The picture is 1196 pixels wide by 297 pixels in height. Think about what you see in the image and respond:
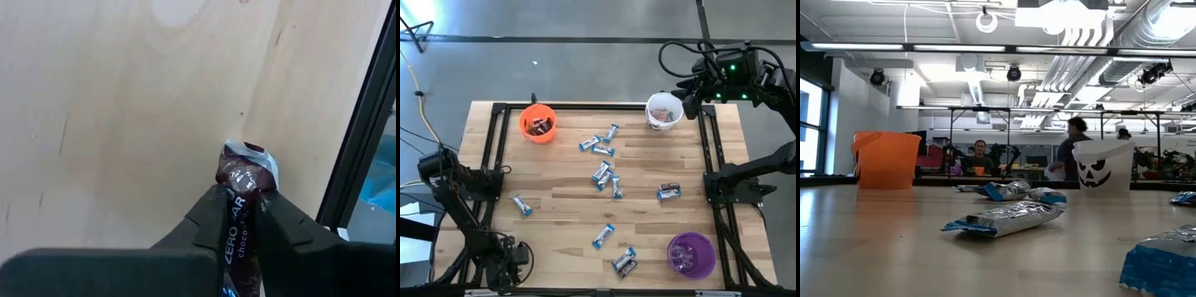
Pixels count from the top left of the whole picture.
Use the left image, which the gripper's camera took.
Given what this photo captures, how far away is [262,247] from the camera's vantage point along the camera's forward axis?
0.269ft

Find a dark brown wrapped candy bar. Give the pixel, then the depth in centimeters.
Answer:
(242, 178), 9.0 centimeters

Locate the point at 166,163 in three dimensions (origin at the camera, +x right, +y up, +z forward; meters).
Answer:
(-0.010, -0.005, 0.087)

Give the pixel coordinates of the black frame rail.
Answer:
(364,123)

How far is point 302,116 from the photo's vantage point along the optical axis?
9.2cm

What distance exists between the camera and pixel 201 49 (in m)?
0.08

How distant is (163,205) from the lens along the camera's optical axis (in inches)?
3.57

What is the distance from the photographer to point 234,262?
0.09m

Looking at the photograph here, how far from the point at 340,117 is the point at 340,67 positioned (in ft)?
0.06

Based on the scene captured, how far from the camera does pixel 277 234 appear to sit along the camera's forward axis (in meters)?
0.07

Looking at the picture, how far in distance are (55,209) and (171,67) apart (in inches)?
2.20

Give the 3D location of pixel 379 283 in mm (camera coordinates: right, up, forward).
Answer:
(25, -19, 35)

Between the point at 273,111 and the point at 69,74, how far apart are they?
0.06m

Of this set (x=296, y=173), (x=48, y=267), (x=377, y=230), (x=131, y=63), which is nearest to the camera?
(x=48, y=267)

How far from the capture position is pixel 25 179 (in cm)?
8.0

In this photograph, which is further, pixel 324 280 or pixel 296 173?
pixel 296 173

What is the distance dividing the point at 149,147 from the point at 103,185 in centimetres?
1.9

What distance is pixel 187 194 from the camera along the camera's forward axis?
0.300 ft
